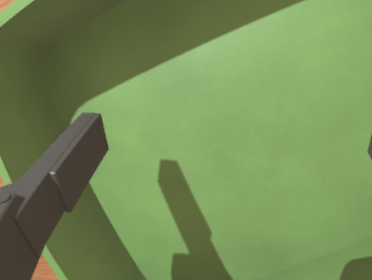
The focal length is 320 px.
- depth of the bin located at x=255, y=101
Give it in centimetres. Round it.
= 15
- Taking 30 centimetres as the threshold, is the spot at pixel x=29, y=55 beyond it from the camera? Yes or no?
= no
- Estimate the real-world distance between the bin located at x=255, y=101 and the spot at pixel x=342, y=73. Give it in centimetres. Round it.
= 4
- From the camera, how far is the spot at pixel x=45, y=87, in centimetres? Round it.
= 17
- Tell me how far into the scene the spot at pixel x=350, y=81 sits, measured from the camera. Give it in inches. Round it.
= 5
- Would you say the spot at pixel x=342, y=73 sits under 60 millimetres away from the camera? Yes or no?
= no
